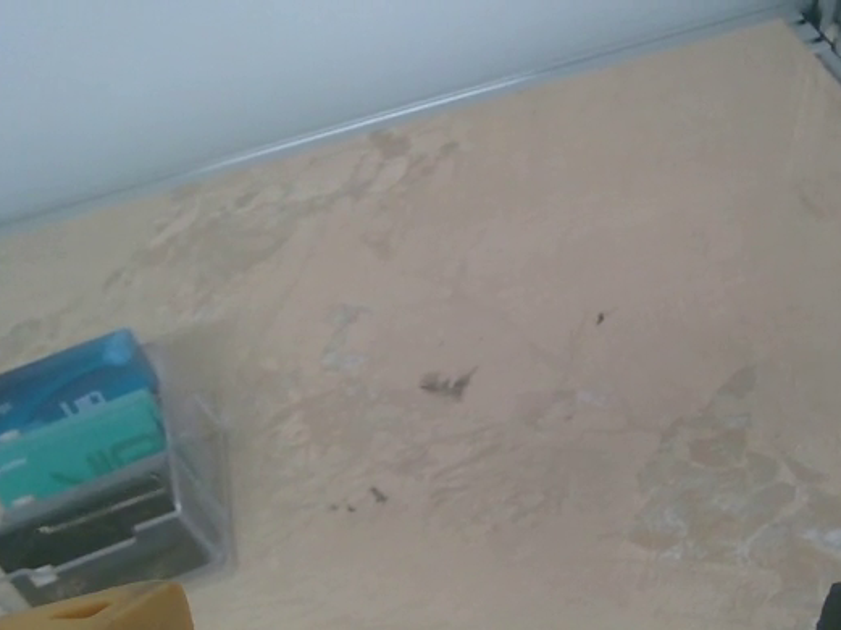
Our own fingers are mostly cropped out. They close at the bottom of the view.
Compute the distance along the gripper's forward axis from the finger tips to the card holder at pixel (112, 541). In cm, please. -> 17.1 centimeters from the fingertips.
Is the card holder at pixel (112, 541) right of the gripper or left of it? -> Left, that's it.
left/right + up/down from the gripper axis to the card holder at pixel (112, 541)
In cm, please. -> It's 19.4 centimeters left and 13.6 centimeters down.
